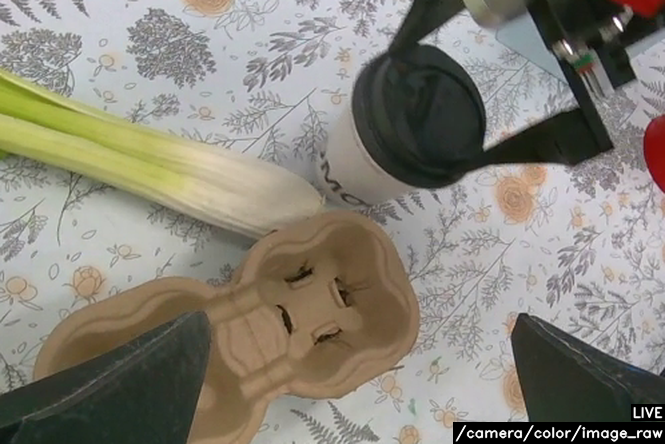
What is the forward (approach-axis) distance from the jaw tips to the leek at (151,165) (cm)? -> 17.5 centimeters
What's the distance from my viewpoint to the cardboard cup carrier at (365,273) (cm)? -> 34.5 centimeters
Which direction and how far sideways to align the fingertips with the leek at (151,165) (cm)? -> 13.5 centimeters left
